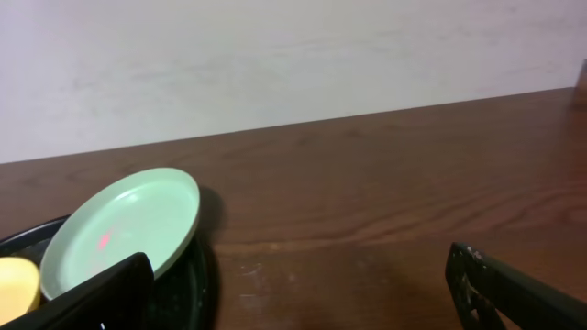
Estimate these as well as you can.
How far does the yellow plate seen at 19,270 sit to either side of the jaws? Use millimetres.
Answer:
304 millimetres to the left
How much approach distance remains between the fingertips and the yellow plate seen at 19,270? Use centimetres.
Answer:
around 17.6 centimetres
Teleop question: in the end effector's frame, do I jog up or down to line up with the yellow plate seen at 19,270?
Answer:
down
